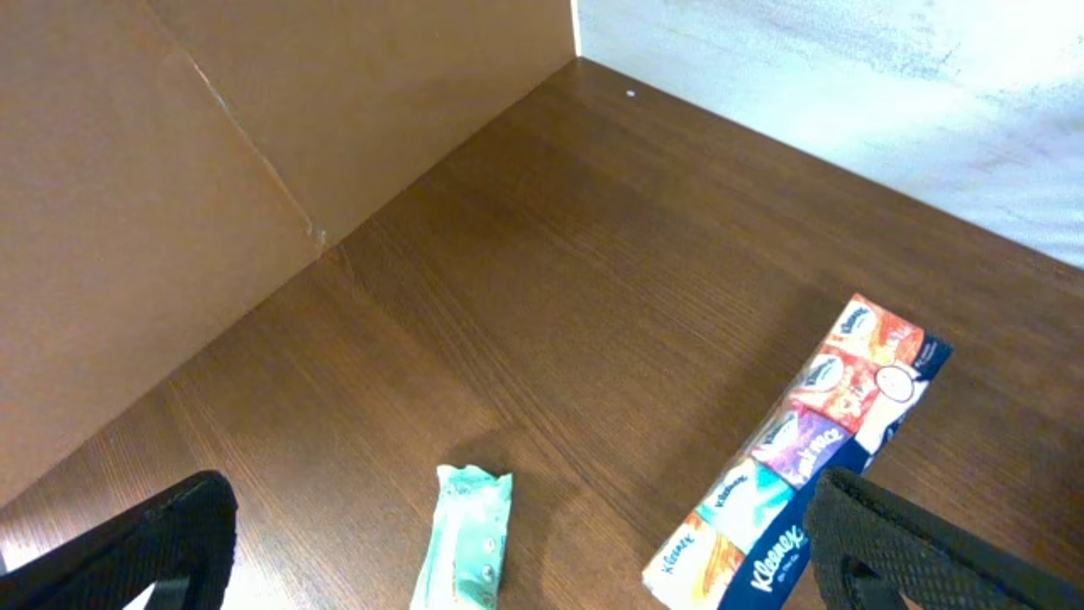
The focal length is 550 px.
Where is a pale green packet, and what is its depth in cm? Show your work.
Location: (464, 558)
Opposite edges: (432, 536), (504, 547)
Apparent span = √((504 − 432)² + (547 − 536)²) = 73 px
Physical span ≈ 5.3 cm
Distance = focal length × physical span / apparent span = 550 × 5.3 / 73 = 39.9 cm
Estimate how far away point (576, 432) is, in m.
0.458
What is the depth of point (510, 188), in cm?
62.5
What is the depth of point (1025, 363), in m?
0.430
